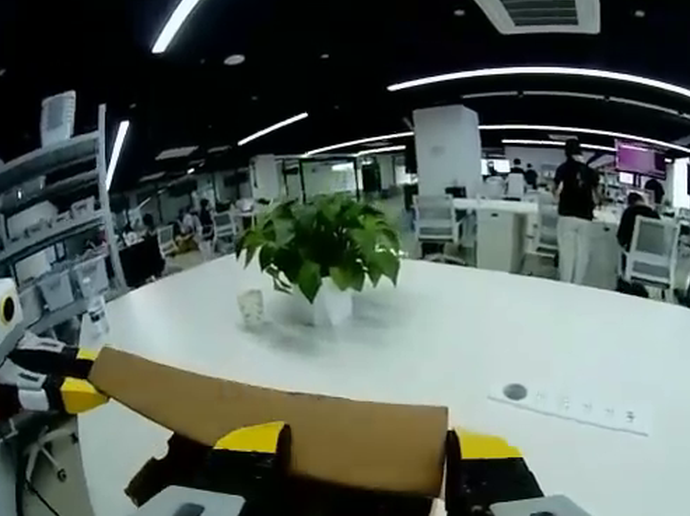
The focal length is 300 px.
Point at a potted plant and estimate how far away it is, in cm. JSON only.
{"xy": [321, 246], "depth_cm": 59.4}
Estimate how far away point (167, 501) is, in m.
0.046
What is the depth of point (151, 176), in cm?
449.6
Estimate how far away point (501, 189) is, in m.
4.729
